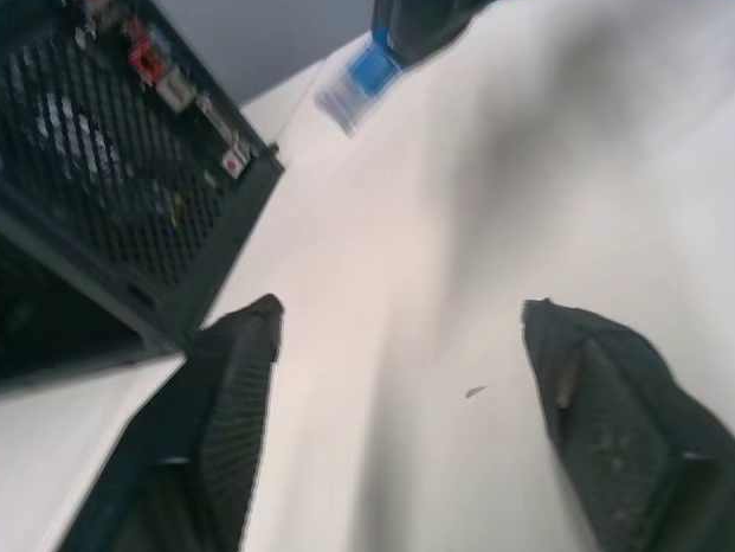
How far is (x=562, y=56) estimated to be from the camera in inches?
10.37

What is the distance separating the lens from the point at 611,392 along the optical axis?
0.225ft

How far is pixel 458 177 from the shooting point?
23.3 cm

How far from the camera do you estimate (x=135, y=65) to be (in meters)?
0.277

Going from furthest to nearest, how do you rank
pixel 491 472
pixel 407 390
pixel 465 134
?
pixel 465 134 > pixel 407 390 > pixel 491 472

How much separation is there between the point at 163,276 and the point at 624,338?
0.798 ft

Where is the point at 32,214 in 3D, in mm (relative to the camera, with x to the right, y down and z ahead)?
(-153, -28, 209)

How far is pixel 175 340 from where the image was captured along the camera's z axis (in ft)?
0.848

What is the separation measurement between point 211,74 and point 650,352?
1.116ft

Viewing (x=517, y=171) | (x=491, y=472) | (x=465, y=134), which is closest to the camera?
(x=491, y=472)

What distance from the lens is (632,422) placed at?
65 millimetres

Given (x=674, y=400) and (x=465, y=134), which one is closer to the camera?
(x=674, y=400)

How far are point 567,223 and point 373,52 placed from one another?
10.1 cm

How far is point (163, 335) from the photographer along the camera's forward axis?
0.254 metres

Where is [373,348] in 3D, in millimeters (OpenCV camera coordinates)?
(2, 28, 180)

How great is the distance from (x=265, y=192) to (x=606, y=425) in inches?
12.41

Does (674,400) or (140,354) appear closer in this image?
(674,400)

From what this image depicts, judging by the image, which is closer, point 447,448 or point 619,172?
point 447,448

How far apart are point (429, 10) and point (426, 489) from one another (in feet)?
0.413

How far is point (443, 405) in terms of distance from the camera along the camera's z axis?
5.82 inches

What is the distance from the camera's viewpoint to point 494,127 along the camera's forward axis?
248mm

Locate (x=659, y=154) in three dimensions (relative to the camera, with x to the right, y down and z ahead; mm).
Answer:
(110, -46, 175)

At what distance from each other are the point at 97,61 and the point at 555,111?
9.73 inches
